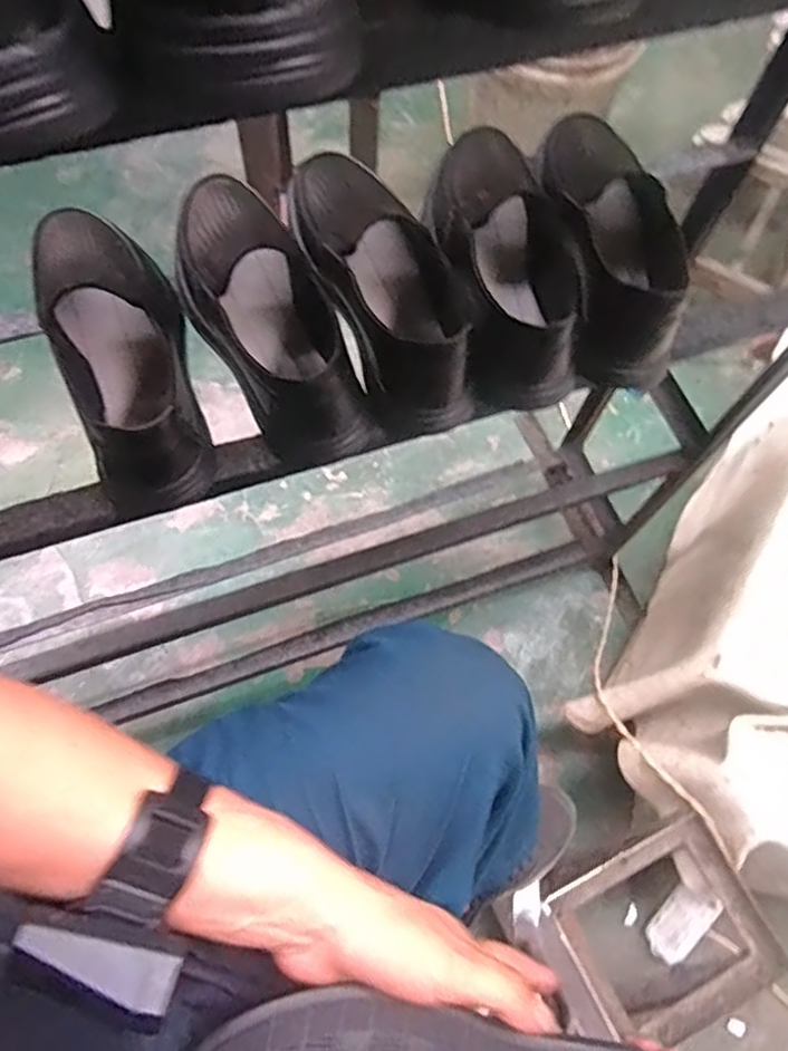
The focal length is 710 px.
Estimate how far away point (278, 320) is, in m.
0.499
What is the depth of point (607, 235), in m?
0.525
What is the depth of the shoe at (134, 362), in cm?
51.5
